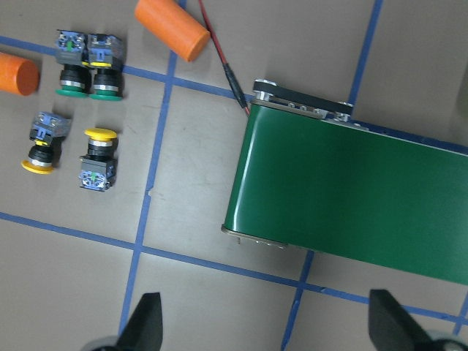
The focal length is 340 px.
In the gripper's forward direction, the gap from the tips to the plain orange cylinder at column 18, row 71 measures 27cm.
In this image, the plain orange cylinder at column 18, row 71 sits on the gripper's left.
In the end effector frame, the vertical misalignment between the approach axis and the plain orange cylinder at column 18, row 71 is 16cm up.
